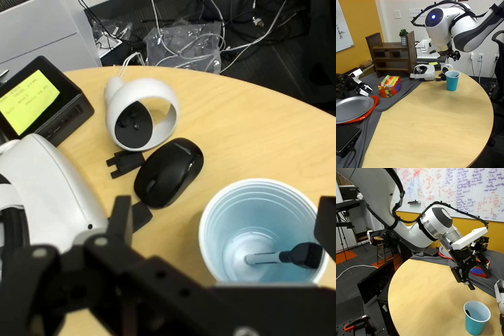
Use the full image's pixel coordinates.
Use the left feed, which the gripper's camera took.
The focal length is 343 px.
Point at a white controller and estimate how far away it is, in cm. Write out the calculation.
Position in the image: (141, 111)
Opposite edges: (106, 114), (178, 114)
Apparent size = 178 - 106 = 72 px
True size: about 9.0 cm
Depth = focal length * true size / apparent size = 343 * 9.0 / 72 = 42.9 cm
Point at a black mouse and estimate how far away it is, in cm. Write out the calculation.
Position in the image: (168, 173)
Opposite edges: (141, 201), (194, 143)
Apparent size = sqrt((194 - 141)^2 + (201 - 143)^2) = 79 px
True size: about 9.3 cm
Depth = focal length * true size / apparent size = 343 * 9.3 / 79 = 40.4 cm
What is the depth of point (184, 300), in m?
0.081
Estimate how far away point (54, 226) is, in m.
0.334
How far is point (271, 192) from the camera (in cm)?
27.5
